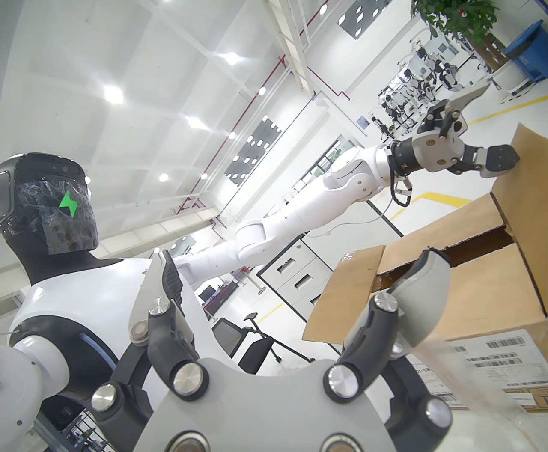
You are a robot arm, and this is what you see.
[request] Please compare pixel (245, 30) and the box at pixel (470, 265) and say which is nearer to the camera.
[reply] The box at pixel (470, 265), by the look of it.
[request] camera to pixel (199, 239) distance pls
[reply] Roughly 218.9in.
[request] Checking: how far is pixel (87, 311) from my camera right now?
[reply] Around 12.5in.
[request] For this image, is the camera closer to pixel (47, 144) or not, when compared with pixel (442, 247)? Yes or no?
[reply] no
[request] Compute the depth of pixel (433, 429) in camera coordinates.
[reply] 2.3in from the camera.
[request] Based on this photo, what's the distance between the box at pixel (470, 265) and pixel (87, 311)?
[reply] Just about 22.5in.
